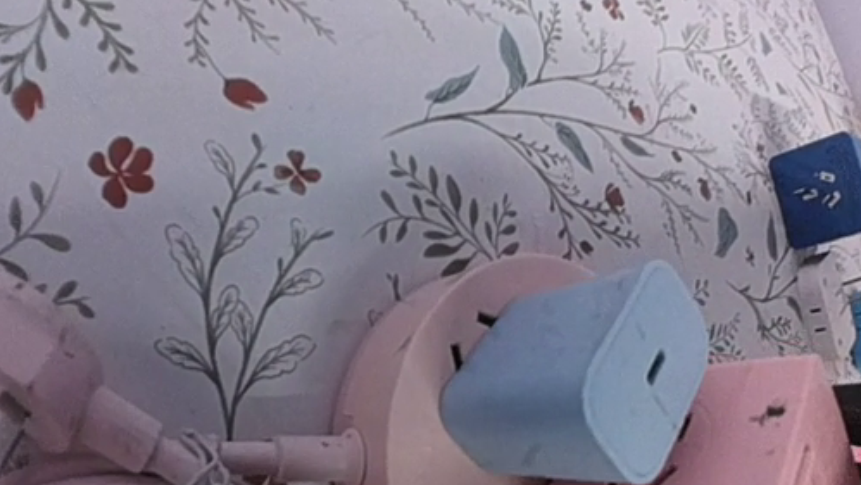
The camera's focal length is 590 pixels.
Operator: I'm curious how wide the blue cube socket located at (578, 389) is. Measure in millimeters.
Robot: 49mm.
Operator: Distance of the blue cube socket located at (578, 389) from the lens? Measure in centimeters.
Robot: 9cm.
